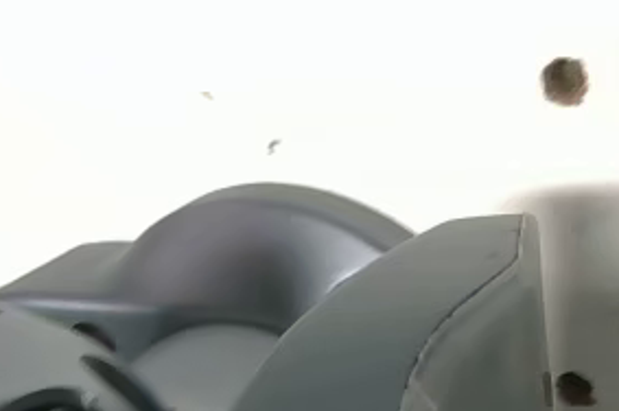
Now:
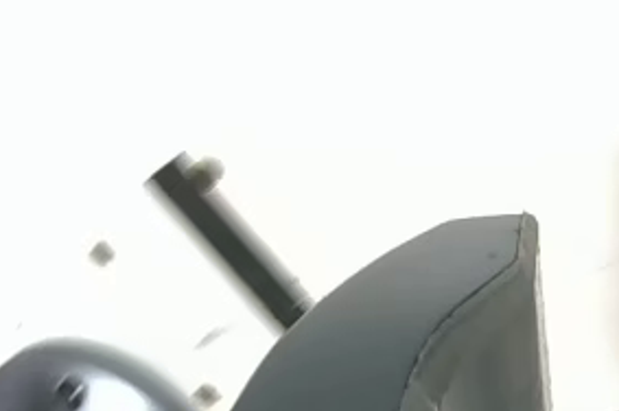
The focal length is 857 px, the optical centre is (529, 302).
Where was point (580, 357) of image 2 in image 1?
out of view
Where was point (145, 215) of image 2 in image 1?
out of view
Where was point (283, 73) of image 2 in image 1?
out of view
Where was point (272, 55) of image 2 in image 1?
out of view
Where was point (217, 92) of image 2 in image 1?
out of view
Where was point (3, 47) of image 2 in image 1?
out of view
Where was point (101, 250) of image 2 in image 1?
[568, 81]
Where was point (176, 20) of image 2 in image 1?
out of view
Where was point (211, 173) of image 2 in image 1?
out of view
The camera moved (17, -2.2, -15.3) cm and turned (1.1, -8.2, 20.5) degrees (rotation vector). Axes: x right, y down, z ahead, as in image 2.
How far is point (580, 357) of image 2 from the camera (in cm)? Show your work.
In image 1: out of view, so can't triangulate
Depth ≈ 28.3 cm
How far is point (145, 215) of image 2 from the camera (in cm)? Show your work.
In image 1: out of view, so can't triangulate
Depth ≈ 29.4 cm
